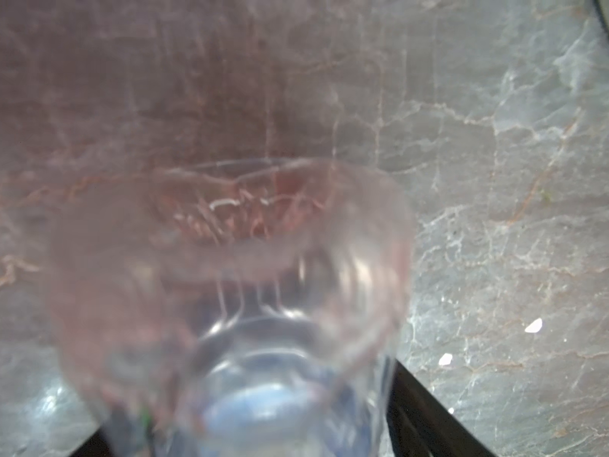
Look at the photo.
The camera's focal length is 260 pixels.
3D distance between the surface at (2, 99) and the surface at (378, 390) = 5.8in
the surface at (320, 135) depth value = 3.2in
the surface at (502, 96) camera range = 3.6in
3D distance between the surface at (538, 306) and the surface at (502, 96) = 4.0in
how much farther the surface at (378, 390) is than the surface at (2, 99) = 1.9in
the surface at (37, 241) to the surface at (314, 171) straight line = 3.5in
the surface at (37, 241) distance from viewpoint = 2.8in
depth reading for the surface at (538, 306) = 5.4in
